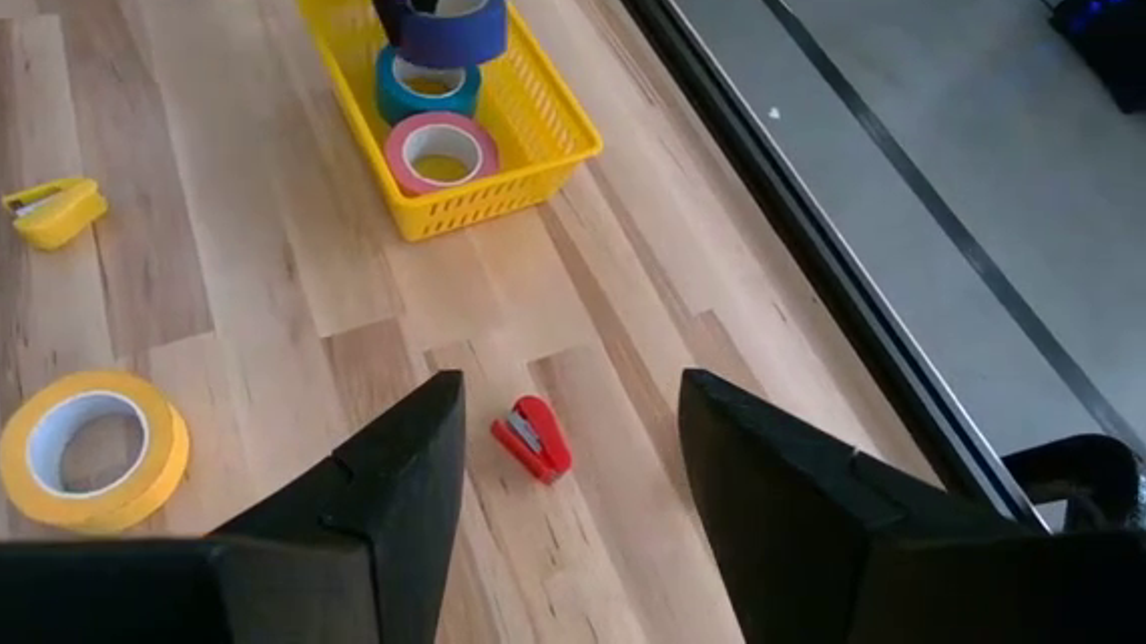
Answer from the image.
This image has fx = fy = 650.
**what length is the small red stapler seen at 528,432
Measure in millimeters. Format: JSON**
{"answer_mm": 36}

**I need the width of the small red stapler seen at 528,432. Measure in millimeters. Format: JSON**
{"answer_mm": 23}

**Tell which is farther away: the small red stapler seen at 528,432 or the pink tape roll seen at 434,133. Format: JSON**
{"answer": "pink tape roll"}

